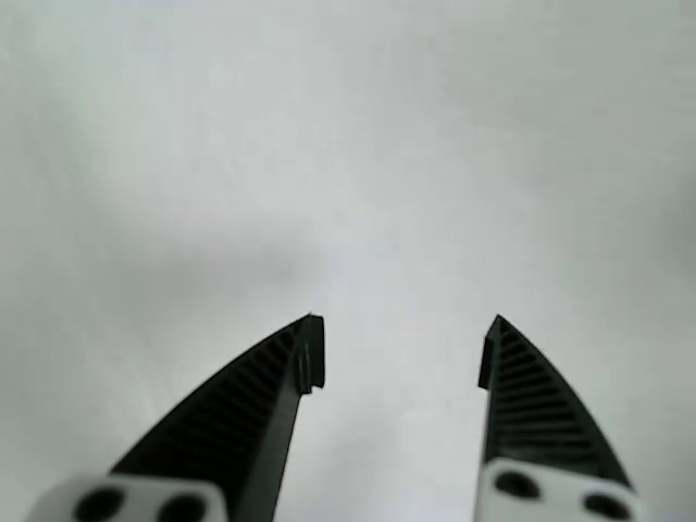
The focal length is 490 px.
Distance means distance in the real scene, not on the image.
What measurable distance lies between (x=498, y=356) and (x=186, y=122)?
152 millimetres

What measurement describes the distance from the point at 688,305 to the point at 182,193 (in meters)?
0.20

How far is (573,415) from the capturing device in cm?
9.1

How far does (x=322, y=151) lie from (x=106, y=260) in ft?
0.34

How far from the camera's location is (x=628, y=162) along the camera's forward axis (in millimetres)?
173

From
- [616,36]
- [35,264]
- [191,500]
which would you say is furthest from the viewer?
[35,264]

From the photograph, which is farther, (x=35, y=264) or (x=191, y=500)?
(x=35, y=264)

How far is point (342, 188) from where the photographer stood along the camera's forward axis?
198mm

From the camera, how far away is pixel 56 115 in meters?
0.20

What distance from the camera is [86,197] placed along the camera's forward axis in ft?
0.68

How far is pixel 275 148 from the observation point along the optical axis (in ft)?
0.65

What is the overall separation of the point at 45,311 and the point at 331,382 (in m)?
0.13

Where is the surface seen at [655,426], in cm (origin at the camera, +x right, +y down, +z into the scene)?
(12.6, 6.8, 19.6)

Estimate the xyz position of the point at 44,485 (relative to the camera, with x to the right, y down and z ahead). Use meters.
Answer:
(-0.137, 0.108, 0.232)

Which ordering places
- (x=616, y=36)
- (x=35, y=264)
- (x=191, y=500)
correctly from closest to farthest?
(x=191, y=500)
(x=616, y=36)
(x=35, y=264)

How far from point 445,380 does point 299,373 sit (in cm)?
10.6

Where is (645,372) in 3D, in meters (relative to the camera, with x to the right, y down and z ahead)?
(0.119, 0.045, 0.192)

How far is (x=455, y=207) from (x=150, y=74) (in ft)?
0.43

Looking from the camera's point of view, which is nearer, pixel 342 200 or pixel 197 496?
pixel 197 496

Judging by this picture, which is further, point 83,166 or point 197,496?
point 83,166

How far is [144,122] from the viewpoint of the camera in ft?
0.66

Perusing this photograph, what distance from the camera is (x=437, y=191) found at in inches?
7.60

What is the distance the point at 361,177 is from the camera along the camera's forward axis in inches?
7.73
